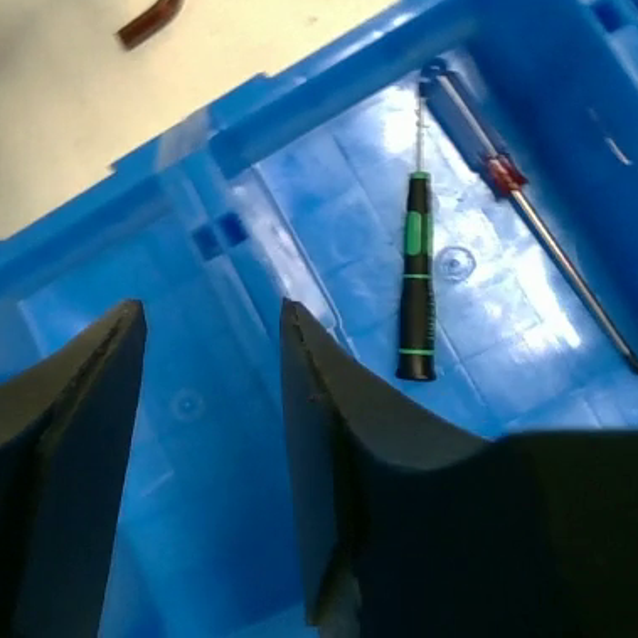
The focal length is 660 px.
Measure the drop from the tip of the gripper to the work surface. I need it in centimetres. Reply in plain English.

To bring its tips level with the work surface, the hand must descend 18.7 centimeters.

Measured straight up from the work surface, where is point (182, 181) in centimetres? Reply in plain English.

Measured up from the work surface, point (182, 181) is at 10.8 centimeters.

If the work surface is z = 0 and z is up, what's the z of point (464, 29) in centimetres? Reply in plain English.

Measured up from the work surface, point (464, 29) is at 1.7 centimeters.

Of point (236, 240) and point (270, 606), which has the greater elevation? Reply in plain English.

The one that's higher is point (236, 240).

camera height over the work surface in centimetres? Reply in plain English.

The lens's height over the work surface is 33.2 centimeters.

